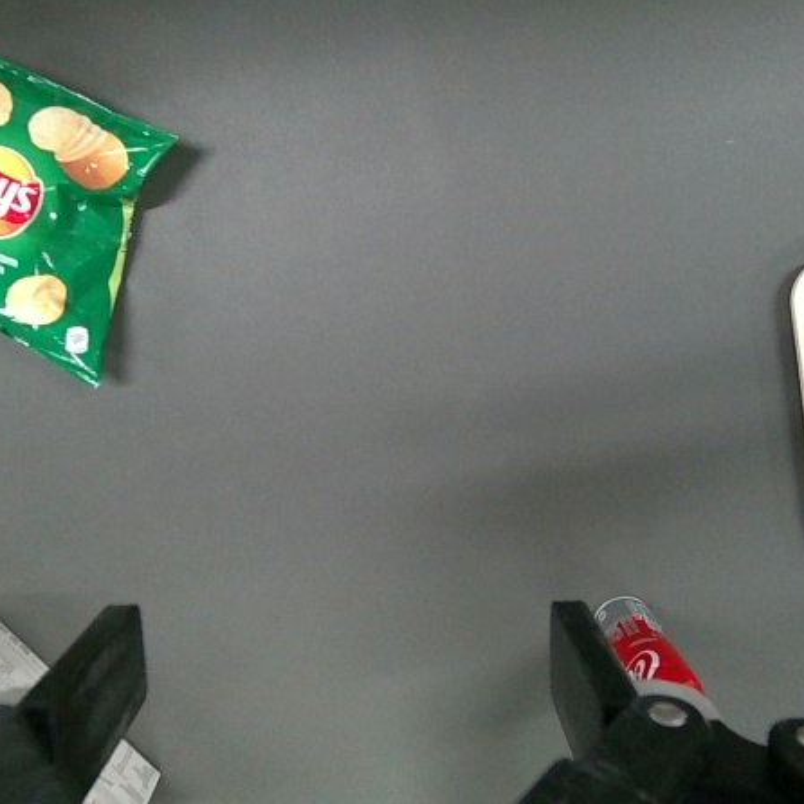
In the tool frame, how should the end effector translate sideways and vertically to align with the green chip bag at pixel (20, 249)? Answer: Shift 9.7 inches to the left and 3.5 inches up.
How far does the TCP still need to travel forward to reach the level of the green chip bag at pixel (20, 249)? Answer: 13.5 inches or so.
